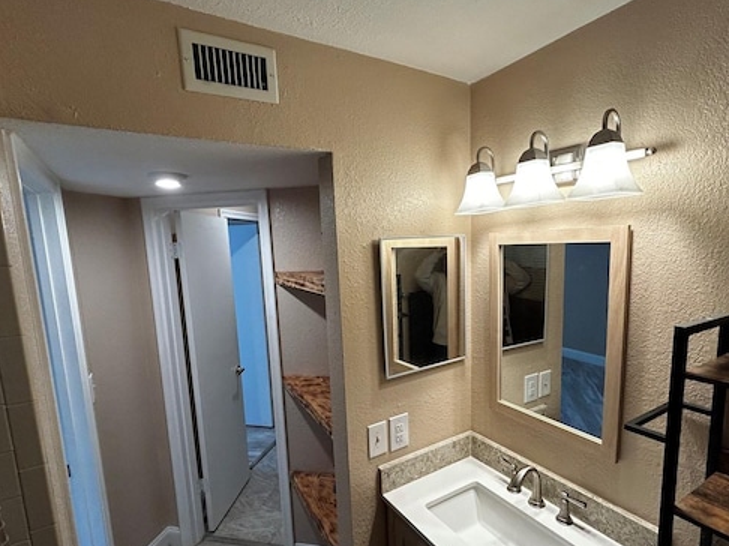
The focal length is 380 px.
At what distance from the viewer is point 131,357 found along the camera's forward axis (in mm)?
2045

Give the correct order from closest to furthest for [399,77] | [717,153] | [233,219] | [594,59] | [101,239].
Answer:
1. [717,153]
2. [594,59]
3. [399,77]
4. [101,239]
5. [233,219]

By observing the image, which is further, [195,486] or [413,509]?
[195,486]

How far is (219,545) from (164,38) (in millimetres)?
2605

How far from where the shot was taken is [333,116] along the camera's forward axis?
1.25 m

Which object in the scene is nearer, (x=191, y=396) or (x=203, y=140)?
(x=203, y=140)

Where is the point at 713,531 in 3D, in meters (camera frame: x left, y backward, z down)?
(-0.70, -0.70, 0.52)

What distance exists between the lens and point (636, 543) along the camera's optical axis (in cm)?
103

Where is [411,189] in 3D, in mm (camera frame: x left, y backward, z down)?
(-174, -1413, -293)

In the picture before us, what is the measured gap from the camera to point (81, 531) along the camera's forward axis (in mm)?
1568

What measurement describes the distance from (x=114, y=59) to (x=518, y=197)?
1095 mm

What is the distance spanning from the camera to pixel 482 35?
3.91 ft

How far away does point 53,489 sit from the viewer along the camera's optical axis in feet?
3.21

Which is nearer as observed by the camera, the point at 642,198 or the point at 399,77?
the point at 642,198

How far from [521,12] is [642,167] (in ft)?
1.74

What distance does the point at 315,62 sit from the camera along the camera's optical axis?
3.98 ft

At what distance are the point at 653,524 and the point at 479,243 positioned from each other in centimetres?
104

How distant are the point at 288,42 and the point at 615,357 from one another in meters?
1.31

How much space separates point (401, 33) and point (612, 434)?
134 centimetres

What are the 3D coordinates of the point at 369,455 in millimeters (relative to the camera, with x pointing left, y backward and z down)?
(-21, -1377, 681)

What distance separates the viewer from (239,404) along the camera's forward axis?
8.94 feet

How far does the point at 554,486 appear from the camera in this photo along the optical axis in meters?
1.25

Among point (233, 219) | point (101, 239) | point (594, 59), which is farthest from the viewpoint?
point (233, 219)
